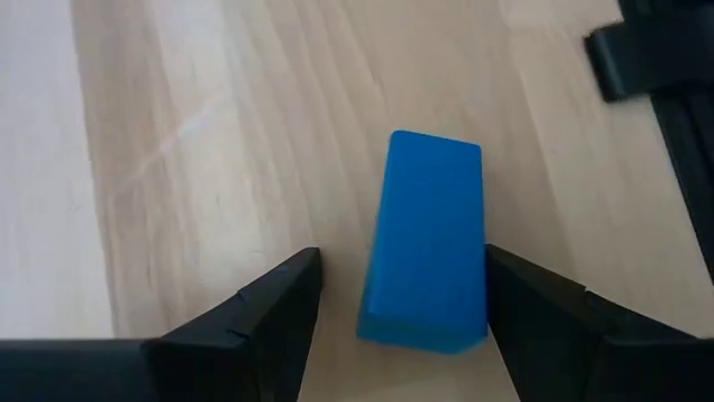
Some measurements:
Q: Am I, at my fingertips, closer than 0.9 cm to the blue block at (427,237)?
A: No
